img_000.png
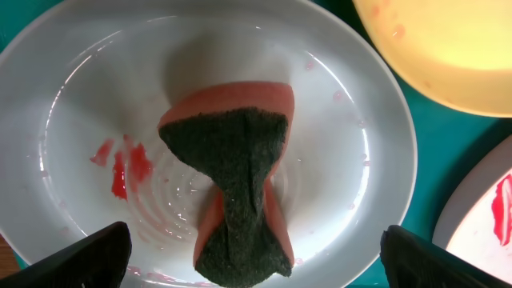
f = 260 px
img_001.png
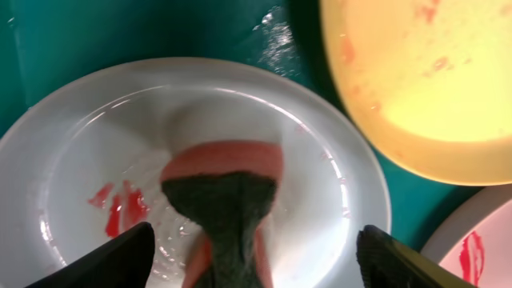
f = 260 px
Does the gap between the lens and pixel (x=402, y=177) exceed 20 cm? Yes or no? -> no
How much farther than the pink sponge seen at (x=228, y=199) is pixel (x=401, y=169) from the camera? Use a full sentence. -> Pixel (x=401, y=169) is farther from the camera than the pink sponge seen at (x=228, y=199) by 4.2 cm.
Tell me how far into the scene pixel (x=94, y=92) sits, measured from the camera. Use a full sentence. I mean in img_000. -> Measured from the camera, pixel (x=94, y=92) is 10.9 cm away.
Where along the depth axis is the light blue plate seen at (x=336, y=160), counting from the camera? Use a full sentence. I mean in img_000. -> The range from the camera to the light blue plate seen at (x=336, y=160) is 13.4 cm.
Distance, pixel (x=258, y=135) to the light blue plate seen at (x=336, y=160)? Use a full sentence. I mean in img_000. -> Measured point to point, pixel (x=258, y=135) and the light blue plate seen at (x=336, y=160) are 6.1 cm apart.
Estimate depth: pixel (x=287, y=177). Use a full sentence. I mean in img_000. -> The camera sees pixel (x=287, y=177) at a depth of 13.7 cm.
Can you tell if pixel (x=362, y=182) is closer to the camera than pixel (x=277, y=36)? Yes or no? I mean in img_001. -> no
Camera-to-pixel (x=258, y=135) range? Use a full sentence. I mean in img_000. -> The distance between the lens and pixel (x=258, y=135) is 9.0 cm.
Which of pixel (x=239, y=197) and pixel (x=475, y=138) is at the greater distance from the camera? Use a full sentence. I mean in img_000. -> For pixel (x=239, y=197) versus pixel (x=475, y=138), the deeper object is pixel (x=475, y=138).
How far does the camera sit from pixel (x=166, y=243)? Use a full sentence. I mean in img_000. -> The camera depth at pixel (x=166, y=243) is 15.3 cm.
